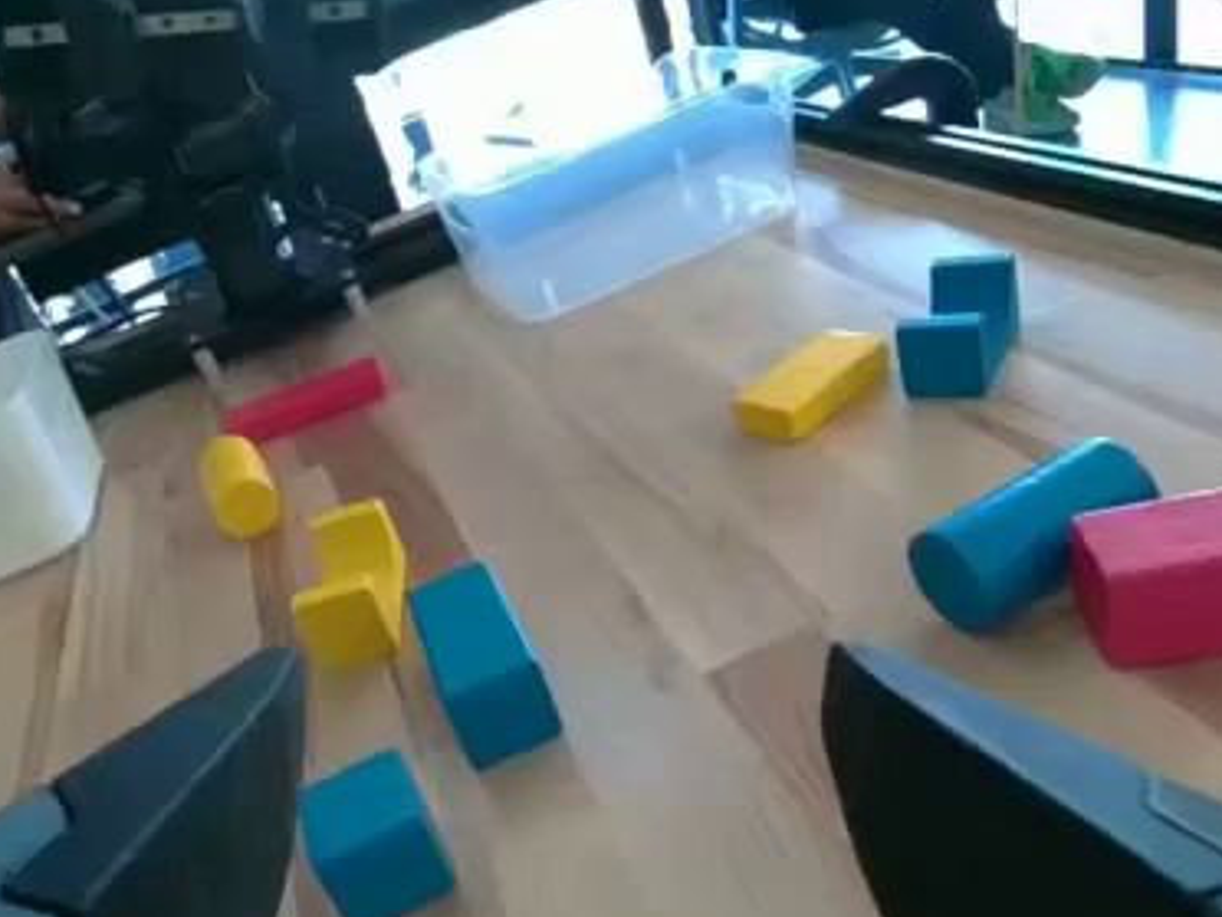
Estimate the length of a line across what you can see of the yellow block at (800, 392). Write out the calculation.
Physical size ≈ 6.6 cm
Endpoints: (747, 432), (876, 336)
Size in the image = √((876 - 747)² + (432 - 336)²) = 161 px
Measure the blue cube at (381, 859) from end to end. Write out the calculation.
Physical size ≈ 4.0 cm
Endpoints: (338, 773), (407, 911)
Size in the image = √((407 - 338)² + (911 - 773)²) = 154 px
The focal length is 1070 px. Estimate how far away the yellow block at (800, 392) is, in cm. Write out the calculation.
Distance = focal length · physical size / size in the image = 1070 · 6.6 / 161 = 43.9 cm
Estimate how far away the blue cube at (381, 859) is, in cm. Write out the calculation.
Distance = focal length · physical size / size in the image = 1070 · 4.0 / 154 = 27.8 cm
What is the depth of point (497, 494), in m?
0.454
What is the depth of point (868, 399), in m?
0.420
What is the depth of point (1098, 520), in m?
0.278
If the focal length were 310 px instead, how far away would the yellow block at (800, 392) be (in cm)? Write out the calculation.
Distance = focal length · physical size / size in the image = 310 · 6.6 / 161 = 12.7 cm
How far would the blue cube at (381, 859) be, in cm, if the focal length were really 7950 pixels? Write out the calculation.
Distance = focal length · physical size / size in the image = 7950 · 4.0 / 154 = 206.5 cm
